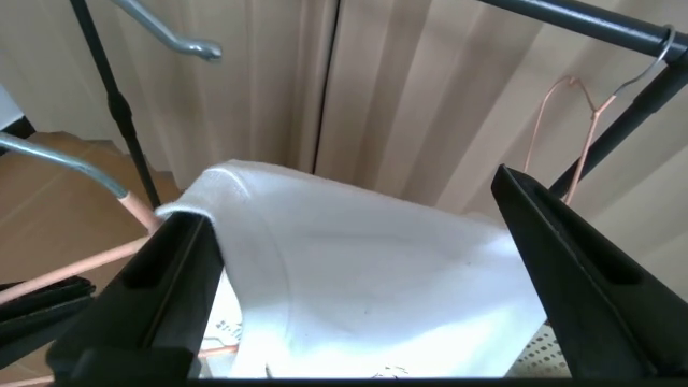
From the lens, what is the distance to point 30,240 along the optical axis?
1.31 m

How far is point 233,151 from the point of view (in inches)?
45.58

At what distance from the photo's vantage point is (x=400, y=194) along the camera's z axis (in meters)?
1.10

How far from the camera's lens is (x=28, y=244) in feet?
4.26

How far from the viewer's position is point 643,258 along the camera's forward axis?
1.05 m

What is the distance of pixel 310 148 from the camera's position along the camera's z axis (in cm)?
105.6
